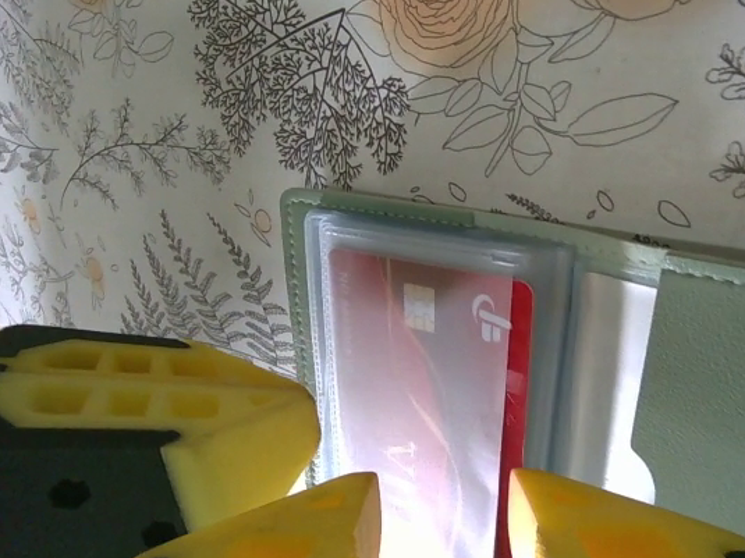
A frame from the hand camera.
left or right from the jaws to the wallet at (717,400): right
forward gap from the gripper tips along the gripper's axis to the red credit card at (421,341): 5.5 cm
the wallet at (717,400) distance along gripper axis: 1.8 cm
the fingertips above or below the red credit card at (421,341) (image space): below
